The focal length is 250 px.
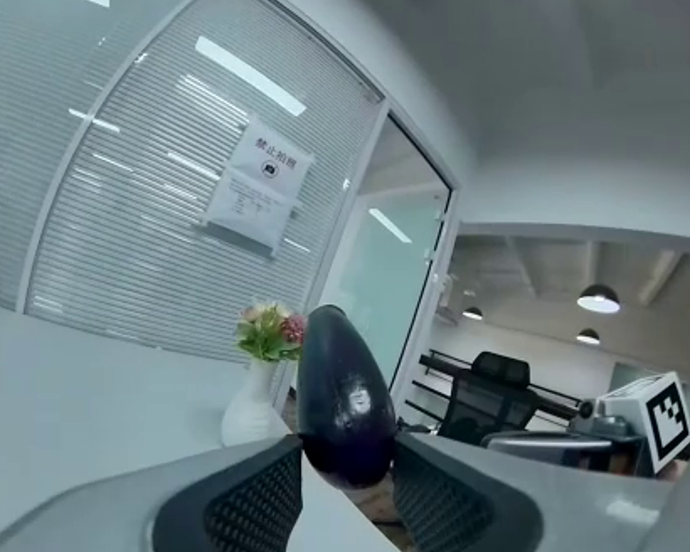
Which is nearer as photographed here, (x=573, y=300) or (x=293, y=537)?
(x=293, y=537)

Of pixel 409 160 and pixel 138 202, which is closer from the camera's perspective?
pixel 138 202

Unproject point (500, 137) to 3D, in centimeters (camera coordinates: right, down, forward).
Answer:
(149.1, -140.6, 214.1)

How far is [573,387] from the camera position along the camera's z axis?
3.78 metres

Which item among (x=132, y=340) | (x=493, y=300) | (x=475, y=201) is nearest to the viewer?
(x=132, y=340)

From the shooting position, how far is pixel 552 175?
1622 millimetres

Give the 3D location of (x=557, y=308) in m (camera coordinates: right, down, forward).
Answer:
(4.630, 0.584, 4.500)

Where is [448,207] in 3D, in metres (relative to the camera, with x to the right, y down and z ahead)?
(0.854, -0.585, 2.024)

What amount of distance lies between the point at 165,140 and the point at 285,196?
1.723 ft

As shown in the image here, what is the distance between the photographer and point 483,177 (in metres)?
2.09

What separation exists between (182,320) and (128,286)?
0.762 ft

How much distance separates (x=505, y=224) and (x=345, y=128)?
138.5 cm

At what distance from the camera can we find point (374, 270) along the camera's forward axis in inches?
68.21

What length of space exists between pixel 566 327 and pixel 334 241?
570.8cm

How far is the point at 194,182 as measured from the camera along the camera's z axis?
2.885 feet

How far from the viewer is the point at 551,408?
1.10 m

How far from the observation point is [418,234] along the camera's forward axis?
6.352ft

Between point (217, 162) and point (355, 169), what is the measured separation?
0.70m

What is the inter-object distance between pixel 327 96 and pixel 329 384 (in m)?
1.48

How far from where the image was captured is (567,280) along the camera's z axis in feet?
13.08

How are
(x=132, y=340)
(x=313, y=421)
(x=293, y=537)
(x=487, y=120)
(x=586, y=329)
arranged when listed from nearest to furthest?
1. (x=313, y=421)
2. (x=293, y=537)
3. (x=132, y=340)
4. (x=487, y=120)
5. (x=586, y=329)

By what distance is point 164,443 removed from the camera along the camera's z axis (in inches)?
13.74

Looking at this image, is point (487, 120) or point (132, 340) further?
point (487, 120)
